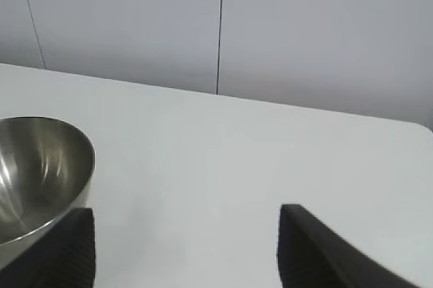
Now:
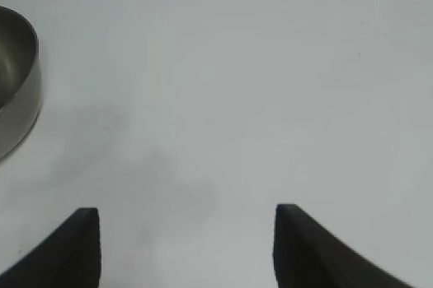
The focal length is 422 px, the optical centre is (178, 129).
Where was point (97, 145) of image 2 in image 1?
[128, 250]
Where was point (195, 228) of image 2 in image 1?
out of view
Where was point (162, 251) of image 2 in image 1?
out of view
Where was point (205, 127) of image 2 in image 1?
[222, 247]
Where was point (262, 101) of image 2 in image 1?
[273, 230]
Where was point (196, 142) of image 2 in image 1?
[213, 260]
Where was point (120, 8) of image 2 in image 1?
[158, 130]
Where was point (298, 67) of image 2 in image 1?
[306, 203]
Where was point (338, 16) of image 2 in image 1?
[343, 162]
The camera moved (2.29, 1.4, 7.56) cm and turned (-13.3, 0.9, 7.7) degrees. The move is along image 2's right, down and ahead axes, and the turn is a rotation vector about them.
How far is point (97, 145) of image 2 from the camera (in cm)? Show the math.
Same point in image 1: (128, 250)
Lens distortion: small
With the camera's turn undone = (128, 250) rotated by (13.3, -0.9, -7.7) degrees = (133, 155)
Parallax in x = 133 - 97 = 36 px
Pixels from centre = 133 - 178 = -45 px
Depth = (focal length × move right - pixels from centre × move ahead) / parallax = (422 × 2.29 - (-45) × 7.56) / 36 = (966.38 - (-340.2)) / 36 = 1306.58 / 36 = 36.3 cm
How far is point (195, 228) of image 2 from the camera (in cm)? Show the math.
Same point in image 1: out of view, so can't triangulate
Depth ≈ 30.9 cm
